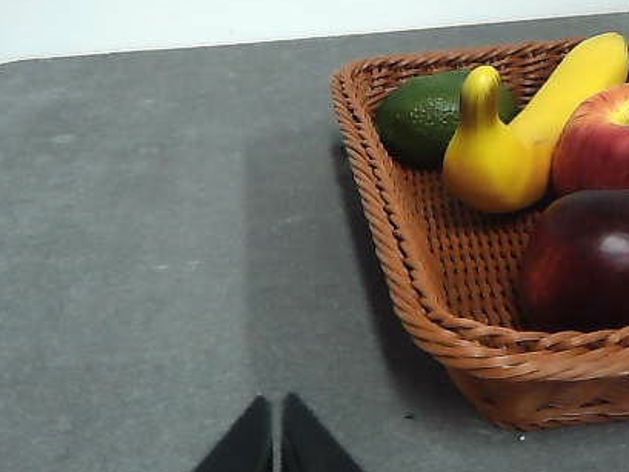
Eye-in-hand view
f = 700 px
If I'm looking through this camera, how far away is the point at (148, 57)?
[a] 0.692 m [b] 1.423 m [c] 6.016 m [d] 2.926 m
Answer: a
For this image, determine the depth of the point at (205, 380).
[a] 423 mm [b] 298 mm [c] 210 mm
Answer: b
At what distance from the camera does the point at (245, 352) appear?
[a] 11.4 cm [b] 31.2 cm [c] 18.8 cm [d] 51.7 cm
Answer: b
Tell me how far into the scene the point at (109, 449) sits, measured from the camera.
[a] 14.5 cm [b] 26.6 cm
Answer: b
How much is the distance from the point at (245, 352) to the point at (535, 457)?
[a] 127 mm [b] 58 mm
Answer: a
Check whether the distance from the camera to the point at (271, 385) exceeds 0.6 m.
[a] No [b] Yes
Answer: a
